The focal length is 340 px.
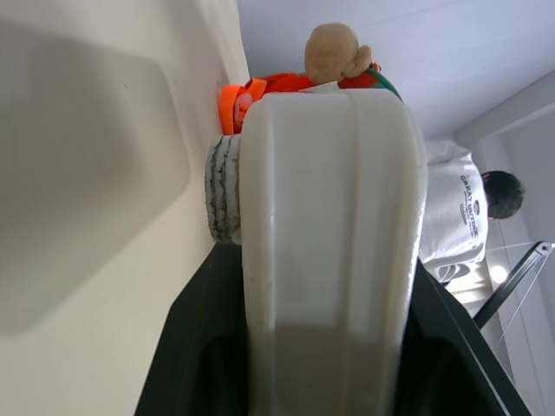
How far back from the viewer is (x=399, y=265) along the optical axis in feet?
0.191

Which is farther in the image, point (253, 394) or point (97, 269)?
point (97, 269)

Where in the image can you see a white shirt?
(451, 217)

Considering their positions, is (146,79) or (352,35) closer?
(146,79)

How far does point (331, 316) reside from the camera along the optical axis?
0.194 feet

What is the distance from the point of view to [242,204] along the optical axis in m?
0.061

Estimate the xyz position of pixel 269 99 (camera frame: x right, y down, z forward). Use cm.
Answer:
(-0.1, -2.0, 6.3)

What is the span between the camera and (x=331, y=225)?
0.059 m

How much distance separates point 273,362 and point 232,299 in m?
0.013

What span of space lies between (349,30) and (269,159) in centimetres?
35.2

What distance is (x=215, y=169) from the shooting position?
2.64 inches

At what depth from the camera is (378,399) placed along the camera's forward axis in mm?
61

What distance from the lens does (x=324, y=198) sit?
5.9cm

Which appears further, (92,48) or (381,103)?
(92,48)

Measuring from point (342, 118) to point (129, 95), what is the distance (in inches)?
6.39

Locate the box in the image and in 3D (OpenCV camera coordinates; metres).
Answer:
[329,217], at (0.009, 0.002, 0.059)

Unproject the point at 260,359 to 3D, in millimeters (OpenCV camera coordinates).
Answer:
(-3, 27, 61)

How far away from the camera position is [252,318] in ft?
0.198

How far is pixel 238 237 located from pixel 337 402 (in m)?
0.035
